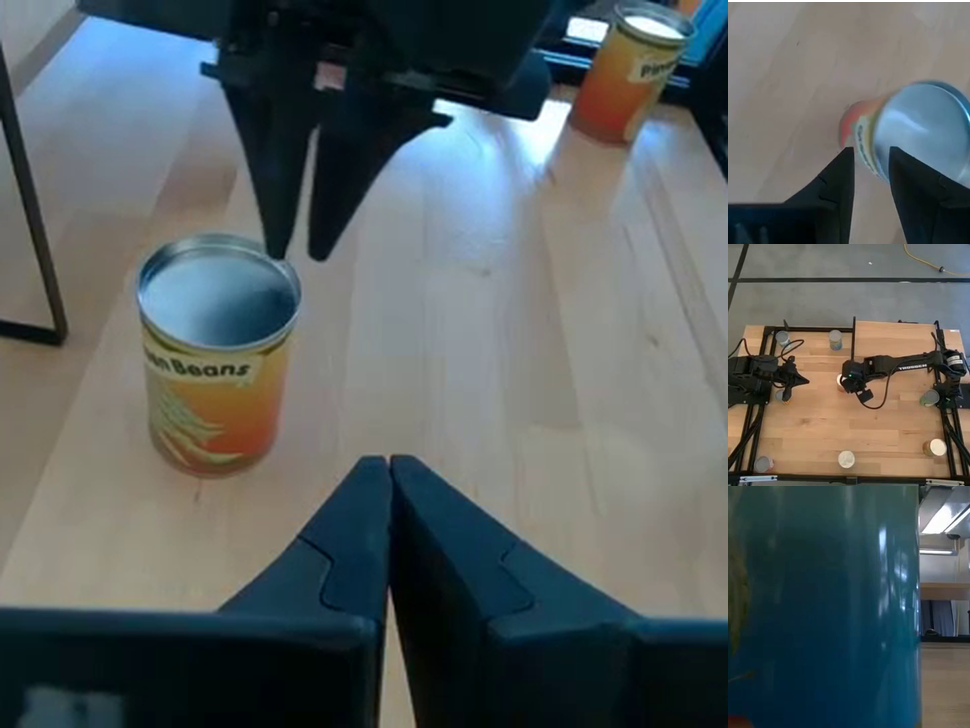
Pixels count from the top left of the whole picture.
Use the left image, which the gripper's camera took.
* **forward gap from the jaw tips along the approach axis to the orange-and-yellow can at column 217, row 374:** 0.155 m
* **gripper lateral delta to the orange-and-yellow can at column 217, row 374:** left by 0.054 m
